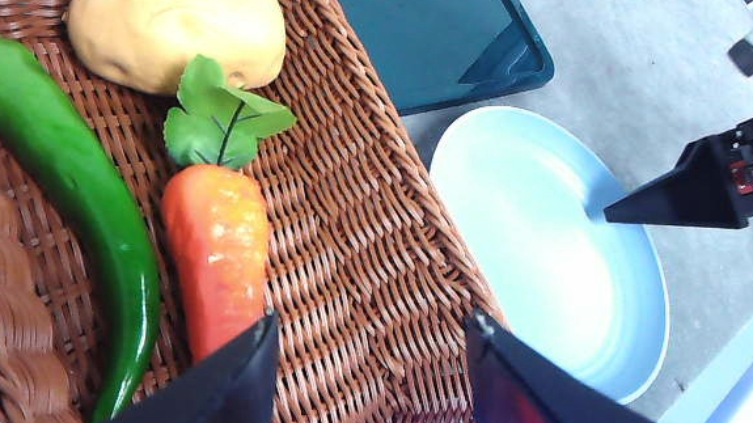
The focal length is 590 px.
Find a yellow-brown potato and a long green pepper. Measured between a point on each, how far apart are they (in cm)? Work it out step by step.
Yellow-brown potato: at (178, 17), depth ≈ 24.2 cm
Long green pepper: at (71, 183), depth ≈ 22.0 cm
Difference in the image plane ≈ 7.6 cm
Depth difference = 24.2 − 22.0 = 2.2 cm
Straight-line distance = √(difference in the image plane² + depth difference²) = √(7.6² + 2.2²) = 7.9 cm
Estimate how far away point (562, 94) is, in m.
0.51
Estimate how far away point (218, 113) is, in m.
0.24
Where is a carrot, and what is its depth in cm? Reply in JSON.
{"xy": [218, 257], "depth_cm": 23.2}
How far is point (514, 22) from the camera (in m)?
0.50
